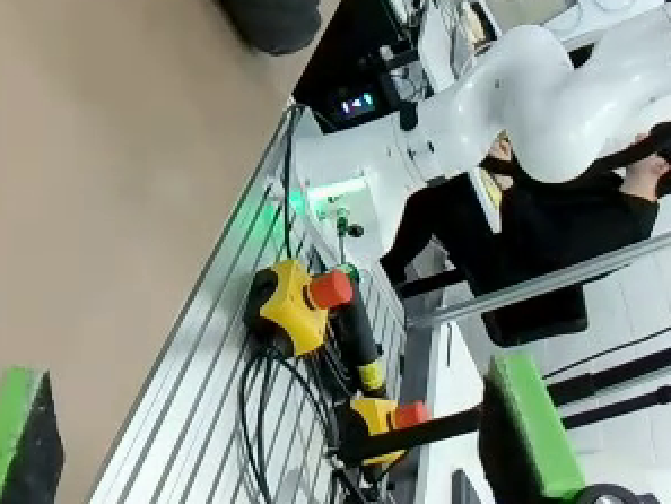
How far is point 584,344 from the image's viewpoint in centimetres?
304.7

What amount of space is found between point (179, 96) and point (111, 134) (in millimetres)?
102

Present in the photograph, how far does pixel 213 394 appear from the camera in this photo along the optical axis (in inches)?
29.52

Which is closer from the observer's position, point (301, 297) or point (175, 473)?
point (175, 473)

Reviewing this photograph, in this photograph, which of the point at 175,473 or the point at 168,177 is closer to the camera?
the point at 168,177

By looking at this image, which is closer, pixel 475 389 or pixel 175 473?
pixel 175 473

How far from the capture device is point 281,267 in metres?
0.876

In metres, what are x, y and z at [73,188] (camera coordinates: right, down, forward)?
(-0.136, -0.032, 0.411)

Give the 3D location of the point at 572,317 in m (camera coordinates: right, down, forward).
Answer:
(0.824, 0.237, 2.768)

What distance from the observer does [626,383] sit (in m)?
0.747

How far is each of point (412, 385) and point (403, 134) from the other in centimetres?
41.7

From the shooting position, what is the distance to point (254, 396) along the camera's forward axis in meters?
0.813

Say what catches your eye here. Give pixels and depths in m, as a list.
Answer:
- yellow-red button box (306,301): 0.859 m

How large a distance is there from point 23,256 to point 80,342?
0.051 metres

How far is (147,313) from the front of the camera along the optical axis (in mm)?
439

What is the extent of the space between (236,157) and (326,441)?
1.458 ft

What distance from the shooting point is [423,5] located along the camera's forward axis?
7.419ft

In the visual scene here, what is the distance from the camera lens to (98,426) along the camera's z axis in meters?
0.374
